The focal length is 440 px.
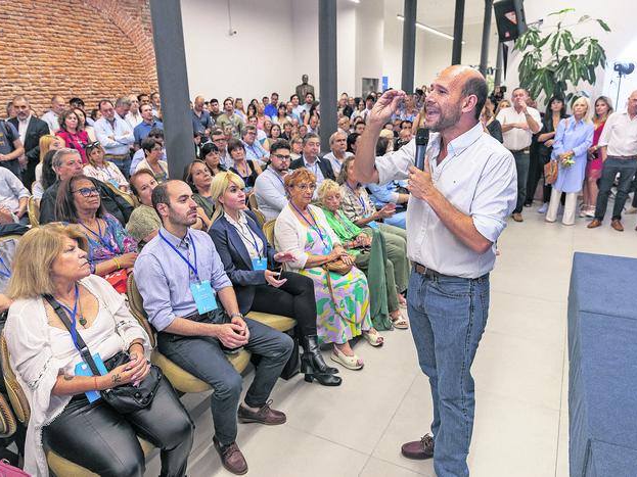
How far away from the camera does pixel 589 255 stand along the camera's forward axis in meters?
3.03

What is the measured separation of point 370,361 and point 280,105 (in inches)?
341

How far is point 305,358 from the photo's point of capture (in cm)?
268

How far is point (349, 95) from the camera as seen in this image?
14.2m

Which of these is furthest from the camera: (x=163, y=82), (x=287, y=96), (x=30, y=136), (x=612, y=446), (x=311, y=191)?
(x=287, y=96)

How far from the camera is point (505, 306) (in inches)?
143

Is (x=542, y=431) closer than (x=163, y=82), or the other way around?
(x=542, y=431)

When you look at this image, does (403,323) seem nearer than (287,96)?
Yes

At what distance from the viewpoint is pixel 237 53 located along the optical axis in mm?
11554

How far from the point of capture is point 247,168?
16.3ft

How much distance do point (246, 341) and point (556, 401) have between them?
1757 millimetres

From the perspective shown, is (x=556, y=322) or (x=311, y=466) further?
(x=556, y=322)

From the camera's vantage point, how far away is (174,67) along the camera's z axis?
3459 millimetres

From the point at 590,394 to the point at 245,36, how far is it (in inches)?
481

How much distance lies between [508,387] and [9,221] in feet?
12.0

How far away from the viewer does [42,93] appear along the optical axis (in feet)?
26.1

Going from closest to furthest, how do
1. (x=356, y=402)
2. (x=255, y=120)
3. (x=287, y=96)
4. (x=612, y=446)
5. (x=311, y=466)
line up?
(x=612, y=446) < (x=311, y=466) < (x=356, y=402) < (x=255, y=120) < (x=287, y=96)

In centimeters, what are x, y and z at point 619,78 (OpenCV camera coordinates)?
(525, -281, 770)

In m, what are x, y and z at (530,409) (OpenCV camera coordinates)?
(1.16, 0.94, 2.40)

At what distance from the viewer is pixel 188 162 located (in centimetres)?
371

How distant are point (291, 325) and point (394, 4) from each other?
53.2ft

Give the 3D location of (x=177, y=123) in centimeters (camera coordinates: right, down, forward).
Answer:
(-116, -95, 357)

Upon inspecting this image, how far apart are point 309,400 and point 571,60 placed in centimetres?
723
